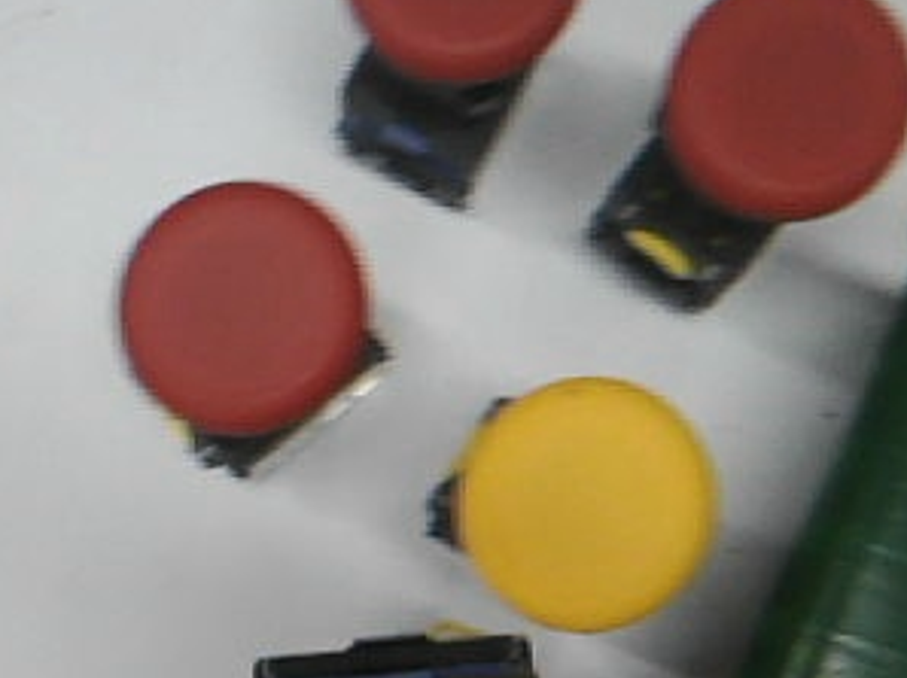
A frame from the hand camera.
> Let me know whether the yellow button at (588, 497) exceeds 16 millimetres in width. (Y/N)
Y
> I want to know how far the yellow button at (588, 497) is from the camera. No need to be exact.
22 centimetres
